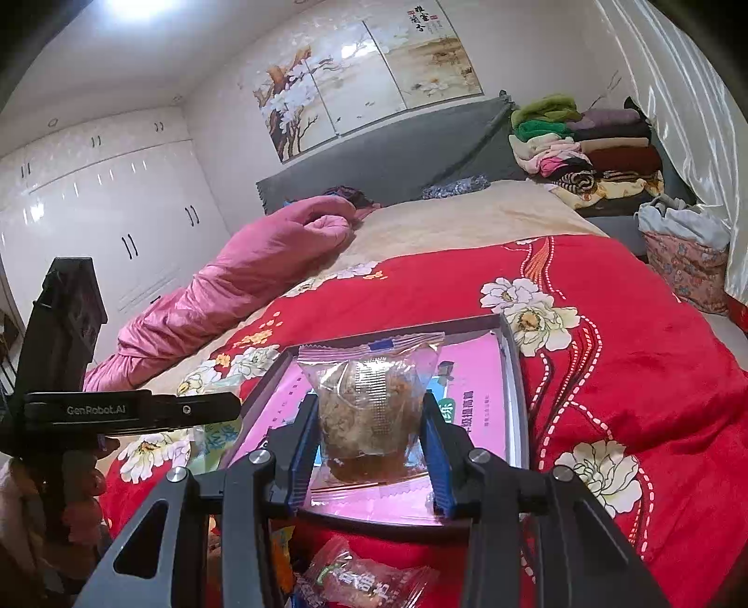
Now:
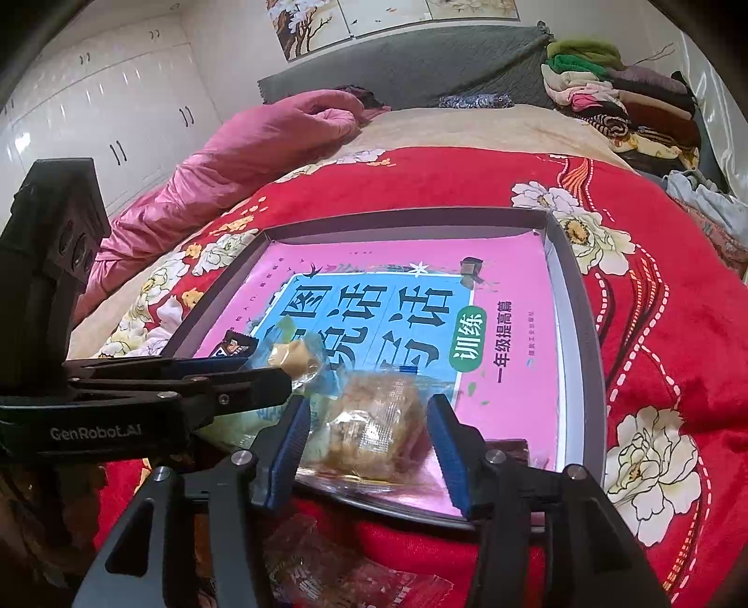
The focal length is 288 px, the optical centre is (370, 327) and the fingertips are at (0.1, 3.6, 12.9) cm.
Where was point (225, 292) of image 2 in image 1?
[260, 399]
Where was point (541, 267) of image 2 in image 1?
[496, 361]
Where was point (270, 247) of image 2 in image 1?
[293, 362]
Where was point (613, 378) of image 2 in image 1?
[545, 430]
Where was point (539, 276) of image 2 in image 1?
[494, 367]
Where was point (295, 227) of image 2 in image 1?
[311, 346]
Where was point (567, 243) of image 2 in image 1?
[511, 340]
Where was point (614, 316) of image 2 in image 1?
[550, 385]
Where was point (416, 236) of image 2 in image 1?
[405, 346]
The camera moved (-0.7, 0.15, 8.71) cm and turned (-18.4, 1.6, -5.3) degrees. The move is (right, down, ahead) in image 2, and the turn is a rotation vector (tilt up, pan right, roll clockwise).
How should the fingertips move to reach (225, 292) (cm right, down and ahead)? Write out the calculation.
In image 1: (260, 399)
Lens distortion: too large to triangulate
Depth by eye ≈ 26.4 cm
Right of the camera ≈ -14.8 cm
Down from the camera ≈ -3.5 cm
From the fingertips = (right, down, depth) - fingertips = (-14.8, -3.5, 26.4) - (0.1, 3.6, 12.9) = (-14.9, -7.1, 13.5) cm
Between the fingers? no
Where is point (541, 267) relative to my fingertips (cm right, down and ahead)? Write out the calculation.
In image 1: (496, 361)
Lens distortion: too large to triangulate
Depth by eye ≈ 18.1 cm
Right of the camera ≈ 12.5 cm
Down from the camera ≈ -4.4 cm
From the fingertips = (right, down, depth) - fingertips = (12.5, -4.4, 18.1) - (0.1, 3.6, 12.9) = (12.4, -8.0, 5.2) cm
Between the fingers? no
